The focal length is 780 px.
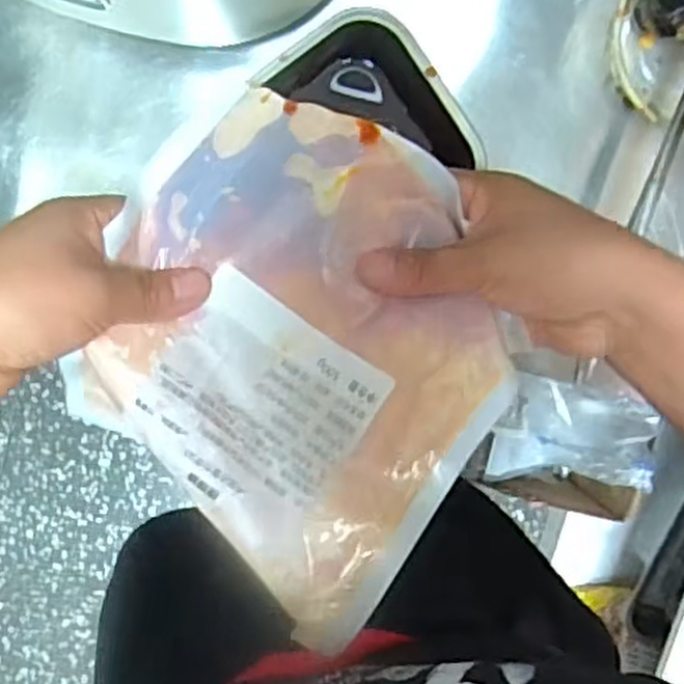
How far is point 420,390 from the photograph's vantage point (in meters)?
0.34

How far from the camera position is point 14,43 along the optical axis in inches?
19.52

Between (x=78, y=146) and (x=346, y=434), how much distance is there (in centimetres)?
29.0

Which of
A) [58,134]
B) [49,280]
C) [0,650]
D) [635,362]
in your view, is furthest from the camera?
[0,650]

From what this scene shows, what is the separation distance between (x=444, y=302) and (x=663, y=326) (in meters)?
0.09

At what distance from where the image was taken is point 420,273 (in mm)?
347

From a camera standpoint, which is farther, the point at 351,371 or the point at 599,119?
the point at 599,119

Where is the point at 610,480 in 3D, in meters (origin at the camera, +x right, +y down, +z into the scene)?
(0.356, 0.184, 1.050)

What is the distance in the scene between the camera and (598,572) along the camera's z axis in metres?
1.26

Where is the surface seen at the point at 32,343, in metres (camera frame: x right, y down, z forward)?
(-0.117, 0.000, 0.291)

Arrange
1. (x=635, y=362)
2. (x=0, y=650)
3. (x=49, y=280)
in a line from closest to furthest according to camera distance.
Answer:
(x=49, y=280) < (x=635, y=362) < (x=0, y=650)

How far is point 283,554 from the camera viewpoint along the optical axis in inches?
13.51

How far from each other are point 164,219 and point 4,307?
0.09 metres

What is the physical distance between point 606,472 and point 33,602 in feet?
3.17

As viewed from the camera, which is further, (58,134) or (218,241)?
(58,134)

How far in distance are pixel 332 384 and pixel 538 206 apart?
11.6 centimetres

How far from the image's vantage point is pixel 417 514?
33.2cm

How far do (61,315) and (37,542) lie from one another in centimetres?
114.8

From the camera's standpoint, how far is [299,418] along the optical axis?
0.35 metres

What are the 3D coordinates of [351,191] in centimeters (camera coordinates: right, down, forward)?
(0.4, -6.6, 35.0)

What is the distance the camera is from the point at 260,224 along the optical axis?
34.7 cm

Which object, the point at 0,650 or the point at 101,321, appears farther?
the point at 0,650

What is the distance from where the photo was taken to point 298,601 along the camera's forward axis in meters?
0.34
